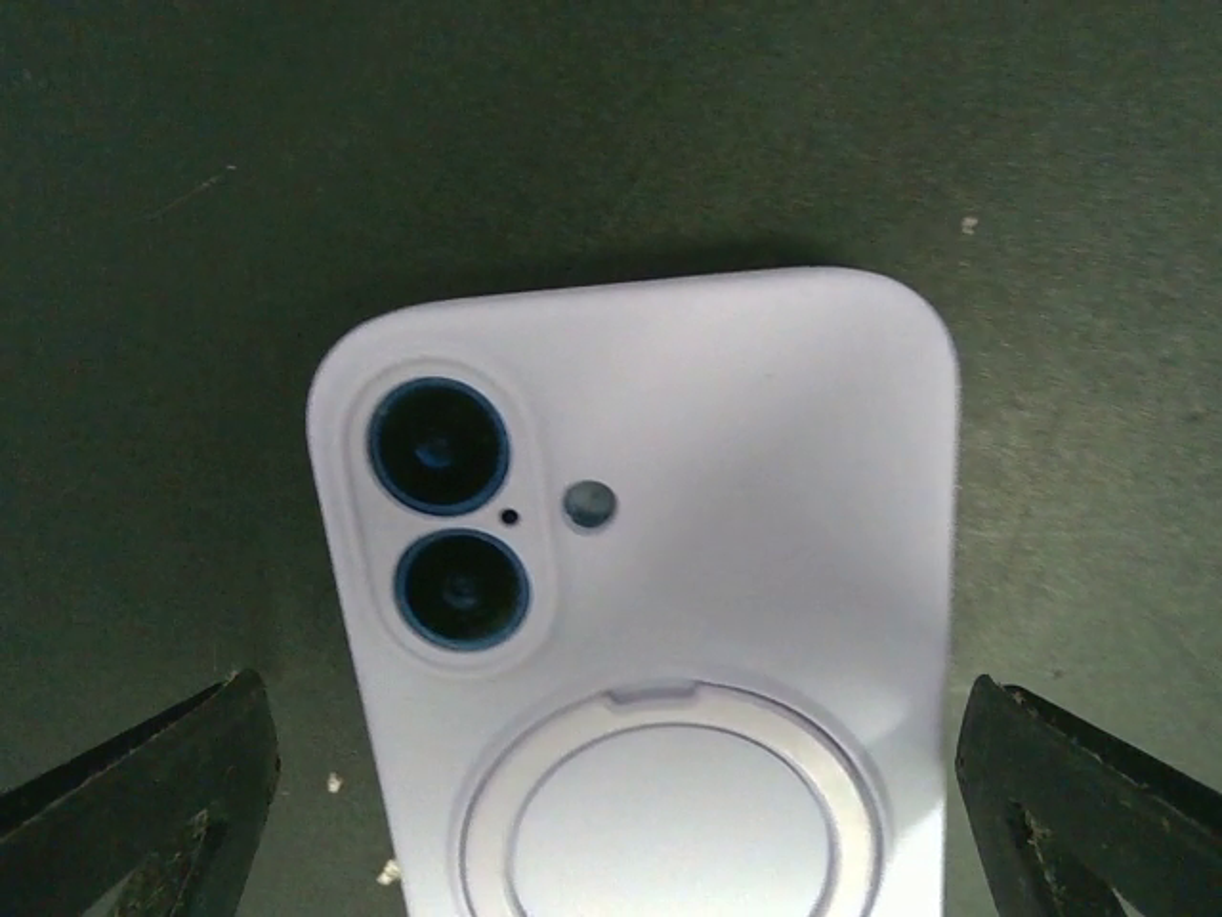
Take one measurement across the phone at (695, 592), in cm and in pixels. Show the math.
Real size ≈ 7.4 cm
Edges: (338, 592), (949, 592)
Apparent size = 949 − 338 = 611 px
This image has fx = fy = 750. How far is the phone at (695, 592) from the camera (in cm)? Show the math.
Distance from the camera = focal length × real size ÷ apparent size = 750 × 7.4 ÷ 611 = 9.1 cm
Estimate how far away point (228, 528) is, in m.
0.100
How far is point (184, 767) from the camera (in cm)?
7.6
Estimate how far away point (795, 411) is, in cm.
8.4
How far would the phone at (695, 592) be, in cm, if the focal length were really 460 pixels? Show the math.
Distance from the camera = focal length × real size ÷ apparent size = 460 × 7.4 ÷ 611 = 5.6 cm
